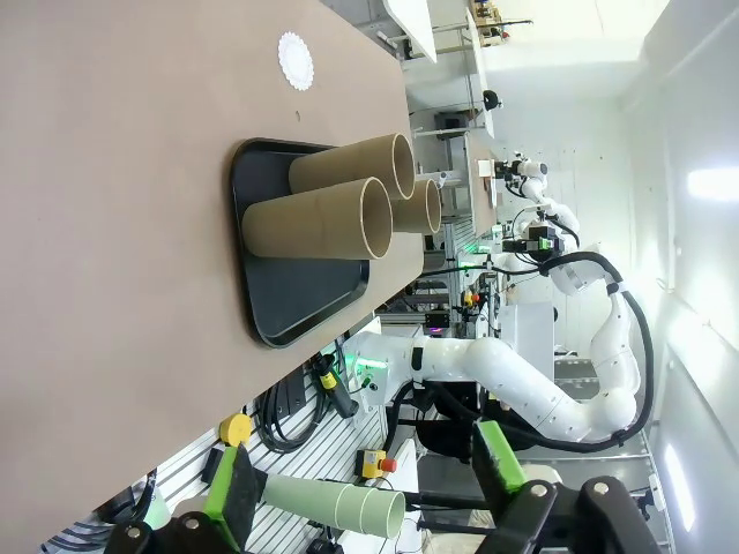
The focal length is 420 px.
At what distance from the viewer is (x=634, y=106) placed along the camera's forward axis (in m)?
4.197

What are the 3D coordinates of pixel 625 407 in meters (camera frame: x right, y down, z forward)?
(0.580, 0.284, 0.786)

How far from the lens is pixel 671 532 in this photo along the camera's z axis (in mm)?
2458

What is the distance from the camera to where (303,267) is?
1.897 ft

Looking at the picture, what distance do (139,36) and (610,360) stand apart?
1075 millimetres

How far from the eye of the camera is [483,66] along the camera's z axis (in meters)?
3.251

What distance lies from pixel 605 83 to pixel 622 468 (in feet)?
13.135

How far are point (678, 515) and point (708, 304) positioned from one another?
6.119 feet

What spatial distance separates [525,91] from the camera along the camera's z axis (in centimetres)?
426.0

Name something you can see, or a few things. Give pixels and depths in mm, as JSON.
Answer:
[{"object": "tray", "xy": [290, 313], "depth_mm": 552}, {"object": "cups", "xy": [318, 221], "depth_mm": 416}]

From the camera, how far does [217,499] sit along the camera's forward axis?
96mm

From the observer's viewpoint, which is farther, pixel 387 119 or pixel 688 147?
pixel 688 147

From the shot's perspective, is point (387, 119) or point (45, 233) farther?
point (387, 119)

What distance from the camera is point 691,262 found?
3023 millimetres

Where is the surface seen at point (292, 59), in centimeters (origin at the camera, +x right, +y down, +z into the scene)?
(-10.6, -31.5, 52.9)

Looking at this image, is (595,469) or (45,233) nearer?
(45,233)

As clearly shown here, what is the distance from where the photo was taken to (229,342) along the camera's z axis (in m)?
0.445

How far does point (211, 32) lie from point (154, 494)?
0.572 meters
